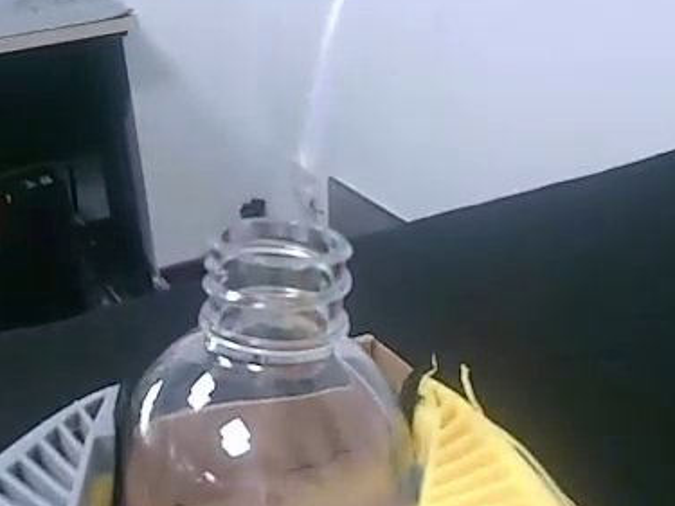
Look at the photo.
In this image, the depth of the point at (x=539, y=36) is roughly 94.3 cm.
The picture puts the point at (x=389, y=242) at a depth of 59.3 cm.
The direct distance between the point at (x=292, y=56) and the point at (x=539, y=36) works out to 62.1 cm.
